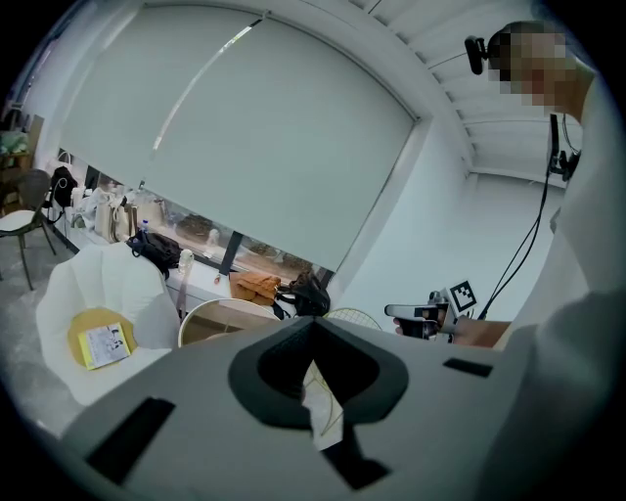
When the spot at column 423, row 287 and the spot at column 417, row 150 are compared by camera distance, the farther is the spot at column 423, row 287.
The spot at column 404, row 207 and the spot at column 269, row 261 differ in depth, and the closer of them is the spot at column 404, row 207.
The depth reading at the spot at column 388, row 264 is 119 centimeters.
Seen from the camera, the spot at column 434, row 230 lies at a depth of 124 centimeters.
